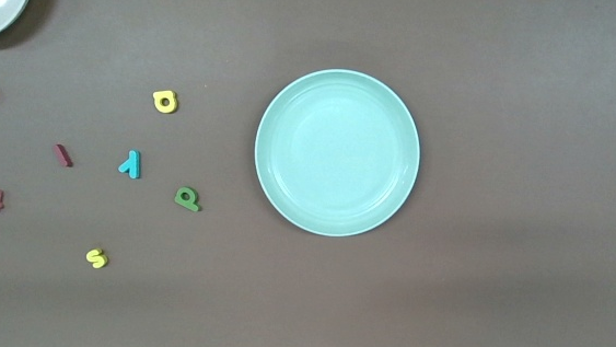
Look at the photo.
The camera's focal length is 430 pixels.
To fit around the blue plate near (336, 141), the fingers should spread 19.7 cm.
